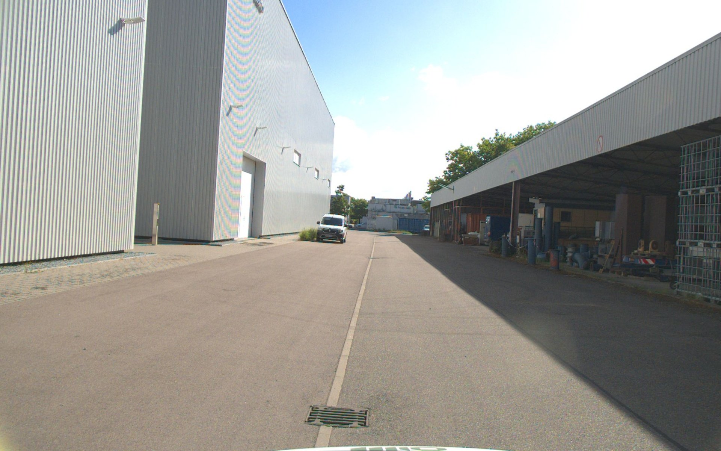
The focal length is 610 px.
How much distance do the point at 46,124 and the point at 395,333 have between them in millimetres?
8821

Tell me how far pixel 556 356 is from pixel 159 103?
22878 mm

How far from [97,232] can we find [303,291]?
6.06 meters

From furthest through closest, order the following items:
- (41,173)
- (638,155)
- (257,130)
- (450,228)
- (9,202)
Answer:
(450,228)
(257,130)
(638,155)
(41,173)
(9,202)

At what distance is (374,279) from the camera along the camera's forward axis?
16.8 metres

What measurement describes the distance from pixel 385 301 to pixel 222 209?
1656cm

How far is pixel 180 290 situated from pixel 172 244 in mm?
14146

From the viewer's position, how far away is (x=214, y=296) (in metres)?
10.9

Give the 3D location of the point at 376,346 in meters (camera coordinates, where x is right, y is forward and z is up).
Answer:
(0.13, 7.84, -1.54)

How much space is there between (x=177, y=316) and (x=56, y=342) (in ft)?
7.38

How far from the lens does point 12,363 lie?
5.58 meters

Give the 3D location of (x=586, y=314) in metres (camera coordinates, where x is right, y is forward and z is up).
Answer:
(4.04, 11.13, -1.61)

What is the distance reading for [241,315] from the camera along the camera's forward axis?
30.4 ft

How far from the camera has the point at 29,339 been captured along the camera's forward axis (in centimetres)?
656

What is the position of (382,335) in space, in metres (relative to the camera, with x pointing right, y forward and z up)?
(0.23, 8.53, -1.53)

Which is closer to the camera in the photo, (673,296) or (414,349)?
(414,349)

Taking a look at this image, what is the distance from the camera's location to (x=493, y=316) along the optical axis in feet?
33.8

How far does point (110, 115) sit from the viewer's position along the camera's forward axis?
1561 cm

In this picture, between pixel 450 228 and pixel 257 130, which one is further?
pixel 450 228

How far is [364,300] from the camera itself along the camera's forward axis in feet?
40.5

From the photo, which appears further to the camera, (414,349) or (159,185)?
(159,185)

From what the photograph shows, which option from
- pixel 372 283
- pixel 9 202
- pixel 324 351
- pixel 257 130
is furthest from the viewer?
pixel 257 130

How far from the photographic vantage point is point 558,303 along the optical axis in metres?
12.4
